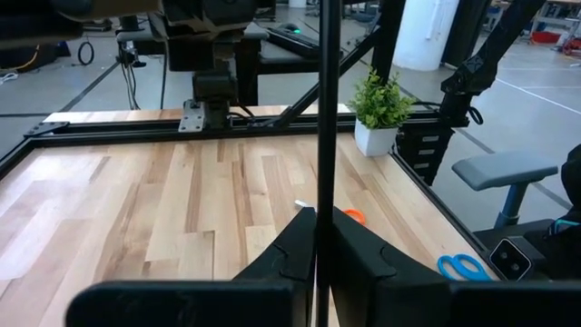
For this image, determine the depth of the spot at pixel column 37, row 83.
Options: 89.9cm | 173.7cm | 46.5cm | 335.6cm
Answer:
335.6cm
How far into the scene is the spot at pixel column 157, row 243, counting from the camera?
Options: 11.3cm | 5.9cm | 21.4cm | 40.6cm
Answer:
40.6cm
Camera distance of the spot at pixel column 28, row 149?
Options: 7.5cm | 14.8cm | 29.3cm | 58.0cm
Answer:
58.0cm
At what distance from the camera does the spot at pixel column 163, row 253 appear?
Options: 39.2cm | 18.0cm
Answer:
39.2cm
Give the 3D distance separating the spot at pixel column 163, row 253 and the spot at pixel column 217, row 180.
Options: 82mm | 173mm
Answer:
173mm
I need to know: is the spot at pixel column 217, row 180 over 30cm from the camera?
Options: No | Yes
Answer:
Yes
